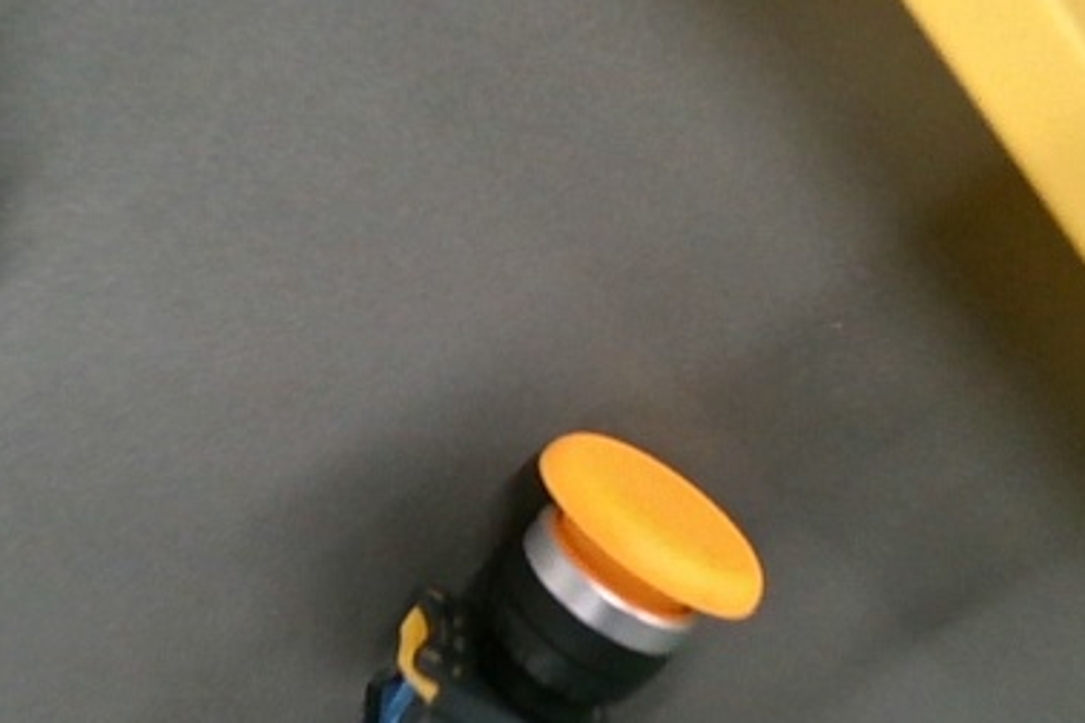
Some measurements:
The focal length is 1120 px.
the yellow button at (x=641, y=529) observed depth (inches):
6
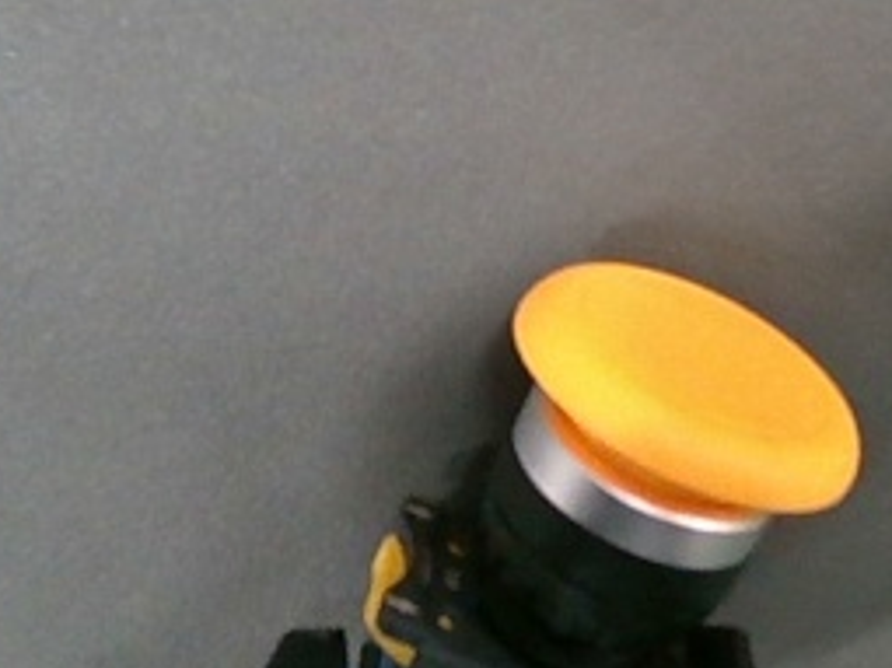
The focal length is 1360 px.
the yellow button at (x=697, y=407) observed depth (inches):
5
